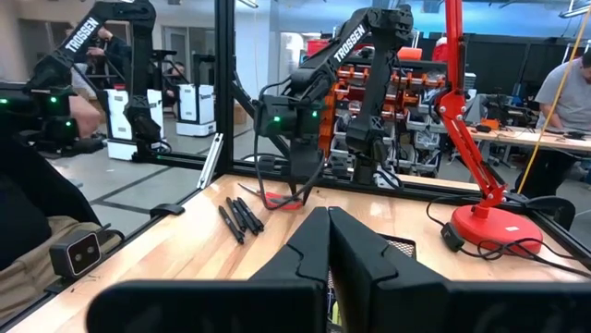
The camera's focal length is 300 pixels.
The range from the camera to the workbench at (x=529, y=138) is 2.12 meters.
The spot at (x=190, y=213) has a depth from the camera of 0.57 meters.
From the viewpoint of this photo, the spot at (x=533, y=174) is 2.34 meters away.
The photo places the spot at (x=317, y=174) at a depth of 0.58 meters.
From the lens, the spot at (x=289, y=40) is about 4.67 meters away.
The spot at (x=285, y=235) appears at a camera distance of 0.52 meters.
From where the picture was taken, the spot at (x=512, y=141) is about 2.06 meters away.
